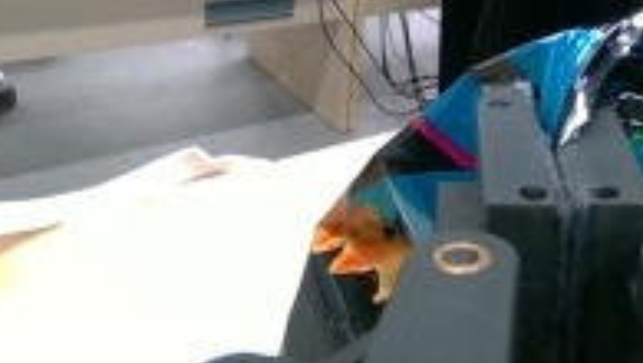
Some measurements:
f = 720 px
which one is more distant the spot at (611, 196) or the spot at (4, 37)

spot at (4, 37)

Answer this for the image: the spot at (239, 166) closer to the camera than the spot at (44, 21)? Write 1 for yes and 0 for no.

1

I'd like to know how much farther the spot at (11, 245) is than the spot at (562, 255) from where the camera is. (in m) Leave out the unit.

0.471

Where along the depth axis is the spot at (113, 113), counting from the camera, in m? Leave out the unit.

1.937

